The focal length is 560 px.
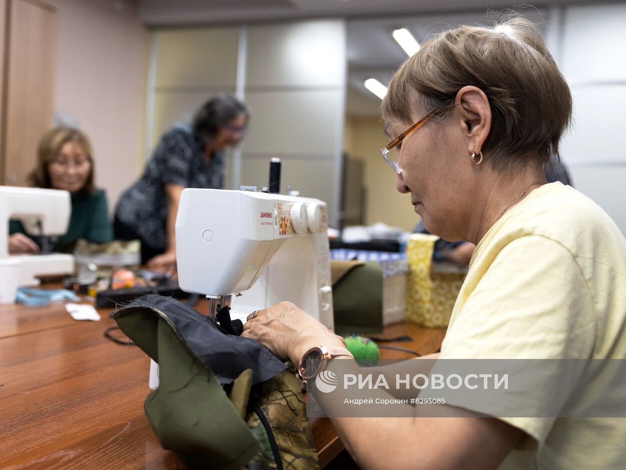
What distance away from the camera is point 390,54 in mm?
4872

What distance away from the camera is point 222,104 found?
310cm

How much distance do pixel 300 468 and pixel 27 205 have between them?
5.65ft

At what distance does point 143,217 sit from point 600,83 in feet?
11.2

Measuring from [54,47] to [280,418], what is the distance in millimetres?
3931

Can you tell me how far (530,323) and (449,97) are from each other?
38 cm

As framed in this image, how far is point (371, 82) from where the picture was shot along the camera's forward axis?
3.81ft

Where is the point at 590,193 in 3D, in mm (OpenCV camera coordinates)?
(2106, -317, 4264)

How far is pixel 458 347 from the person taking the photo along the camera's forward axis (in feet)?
2.25

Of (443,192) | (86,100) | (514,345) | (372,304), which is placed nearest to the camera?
(514,345)

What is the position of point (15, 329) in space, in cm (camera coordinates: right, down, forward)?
(-76, 24, 142)

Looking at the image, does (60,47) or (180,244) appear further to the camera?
(60,47)

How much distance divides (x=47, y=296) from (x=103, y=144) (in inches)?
148

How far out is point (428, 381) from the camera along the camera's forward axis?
28.3 inches

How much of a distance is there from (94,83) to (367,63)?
98.4 inches

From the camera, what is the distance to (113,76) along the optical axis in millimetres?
5286

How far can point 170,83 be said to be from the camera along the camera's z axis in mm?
5565

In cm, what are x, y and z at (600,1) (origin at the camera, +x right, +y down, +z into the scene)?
(212, -172, 414)

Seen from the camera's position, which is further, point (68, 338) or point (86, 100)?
point (86, 100)

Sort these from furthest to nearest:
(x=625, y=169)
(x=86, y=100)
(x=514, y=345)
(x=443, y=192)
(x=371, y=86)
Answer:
(x=86, y=100)
(x=625, y=169)
(x=371, y=86)
(x=443, y=192)
(x=514, y=345)

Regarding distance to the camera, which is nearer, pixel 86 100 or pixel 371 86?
pixel 371 86

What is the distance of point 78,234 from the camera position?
2.79 meters

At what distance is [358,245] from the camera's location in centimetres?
216
